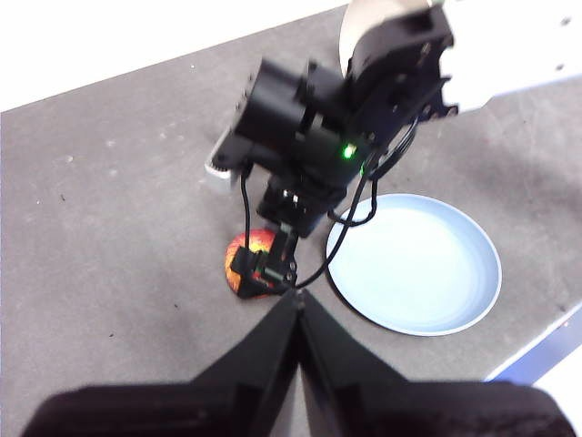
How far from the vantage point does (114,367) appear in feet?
1.41

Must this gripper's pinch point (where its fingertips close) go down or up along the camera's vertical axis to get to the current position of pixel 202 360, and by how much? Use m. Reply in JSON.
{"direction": "down", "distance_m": 0.118}

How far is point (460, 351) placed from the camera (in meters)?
0.43

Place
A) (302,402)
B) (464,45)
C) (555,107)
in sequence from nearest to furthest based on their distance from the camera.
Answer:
(464,45) < (302,402) < (555,107)

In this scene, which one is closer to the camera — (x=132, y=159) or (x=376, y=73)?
(x=376, y=73)

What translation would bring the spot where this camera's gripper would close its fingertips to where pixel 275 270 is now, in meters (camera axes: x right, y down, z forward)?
(-0.022, 0.021, 0.282)

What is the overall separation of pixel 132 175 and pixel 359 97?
0.45 metres

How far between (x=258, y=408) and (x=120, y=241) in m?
0.52

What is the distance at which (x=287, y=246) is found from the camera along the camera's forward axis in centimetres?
41.0

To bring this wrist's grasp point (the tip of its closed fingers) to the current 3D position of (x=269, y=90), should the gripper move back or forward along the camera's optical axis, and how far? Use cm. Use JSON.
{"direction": "forward", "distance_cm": 17.0}

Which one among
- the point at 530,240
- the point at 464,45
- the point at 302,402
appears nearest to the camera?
the point at 464,45

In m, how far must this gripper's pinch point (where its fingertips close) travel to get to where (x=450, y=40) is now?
0.20

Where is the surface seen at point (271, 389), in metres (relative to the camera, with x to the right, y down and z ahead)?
(-0.005, 0.033, 0.080)

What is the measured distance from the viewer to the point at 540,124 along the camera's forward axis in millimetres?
661

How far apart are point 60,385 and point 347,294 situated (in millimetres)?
309

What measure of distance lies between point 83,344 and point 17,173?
1.088ft

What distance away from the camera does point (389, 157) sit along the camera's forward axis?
326mm

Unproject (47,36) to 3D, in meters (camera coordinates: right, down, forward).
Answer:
(-0.419, -0.306, 0.693)

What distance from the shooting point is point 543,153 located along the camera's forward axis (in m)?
0.62

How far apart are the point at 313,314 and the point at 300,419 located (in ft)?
1.08

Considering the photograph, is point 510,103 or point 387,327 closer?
point 387,327

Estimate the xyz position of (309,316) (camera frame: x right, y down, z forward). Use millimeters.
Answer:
(3, 25, 107)

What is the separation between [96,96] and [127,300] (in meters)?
0.45

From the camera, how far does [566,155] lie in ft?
2.02

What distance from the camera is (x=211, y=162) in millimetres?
383

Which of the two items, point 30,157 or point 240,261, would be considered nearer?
point 240,261

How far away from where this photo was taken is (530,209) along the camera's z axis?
0.55 metres
